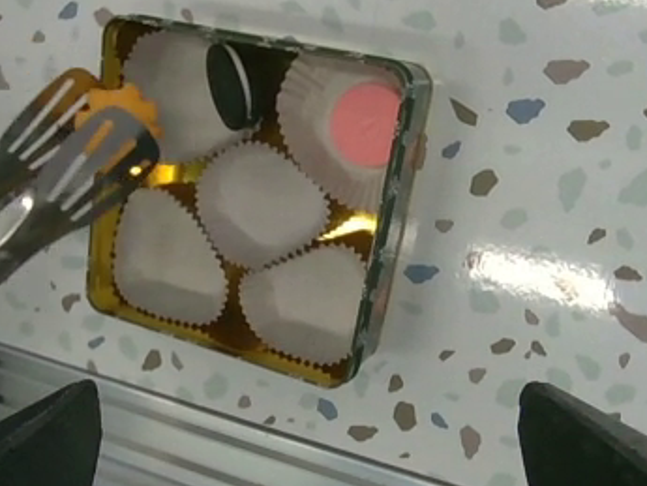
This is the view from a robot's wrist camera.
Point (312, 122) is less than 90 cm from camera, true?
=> yes
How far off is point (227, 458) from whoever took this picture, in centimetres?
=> Looks like 49 cm.
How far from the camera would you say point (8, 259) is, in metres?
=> About 0.33 m.
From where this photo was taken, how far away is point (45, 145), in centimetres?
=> Close to 34 cm.
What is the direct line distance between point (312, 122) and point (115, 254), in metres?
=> Close to 0.15 m.
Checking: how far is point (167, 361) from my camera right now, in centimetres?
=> It's 49 cm away.
